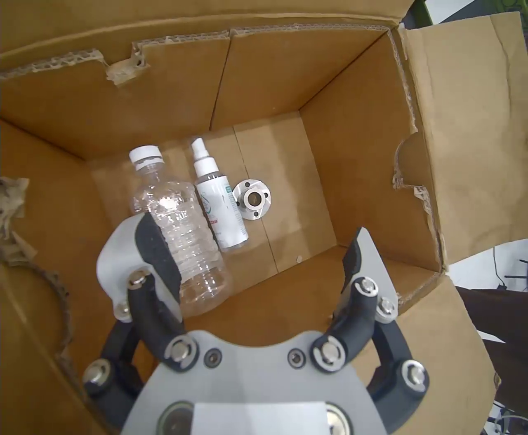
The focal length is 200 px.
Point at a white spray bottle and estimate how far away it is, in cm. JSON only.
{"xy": [213, 188], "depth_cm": 22.7}
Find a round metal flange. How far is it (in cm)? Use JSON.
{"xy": [252, 194], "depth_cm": 26.6}
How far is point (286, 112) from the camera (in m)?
0.28
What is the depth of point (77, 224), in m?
0.16
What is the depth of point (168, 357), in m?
0.06
